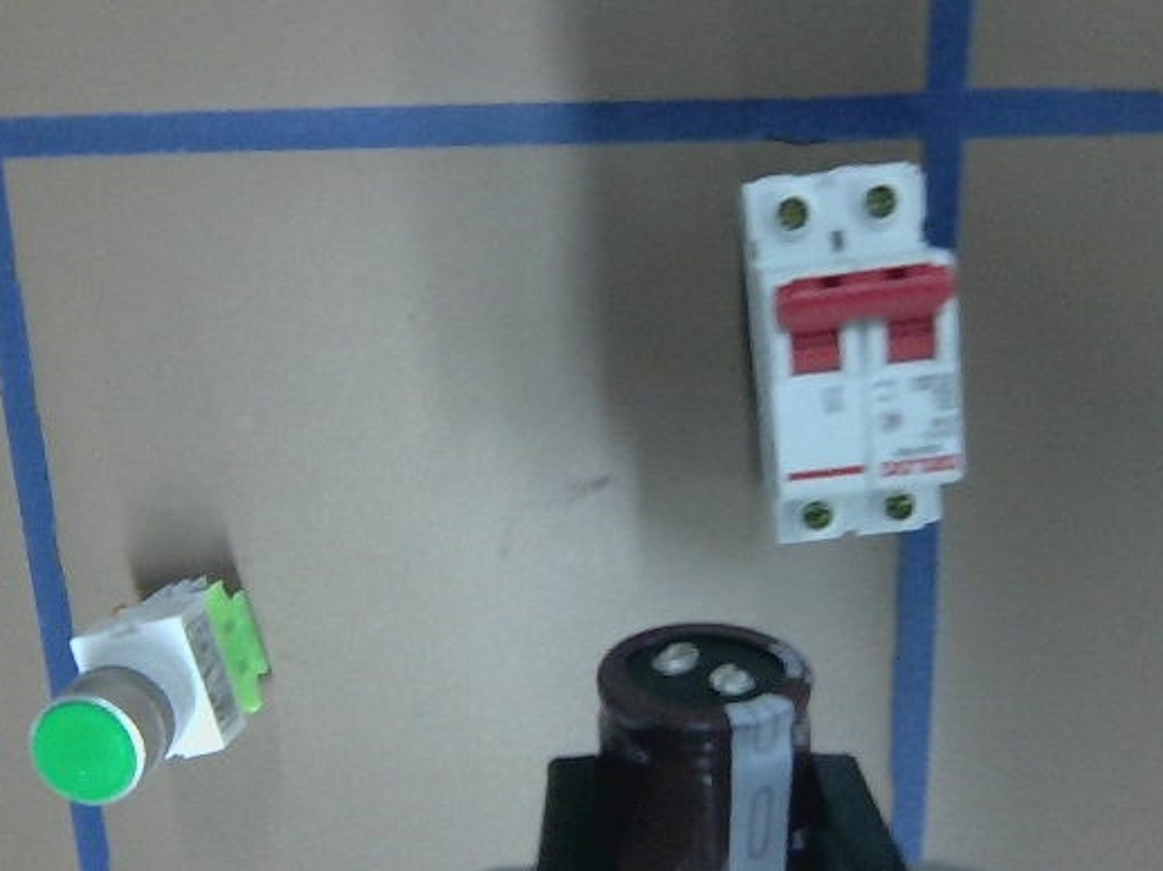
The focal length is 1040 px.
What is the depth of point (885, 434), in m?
0.198
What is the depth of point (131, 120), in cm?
25.2
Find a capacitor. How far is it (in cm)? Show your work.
Position in the image: (706, 759)
Edges: (602, 803), (807, 803)
Span in pixels = 807 - 602 = 205 px
Actual span: about 2.8 cm
Distance = focal length * actual span / span in pixels = 1040 * 2.8 / 205 = 14.2 cm
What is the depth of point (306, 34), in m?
0.245
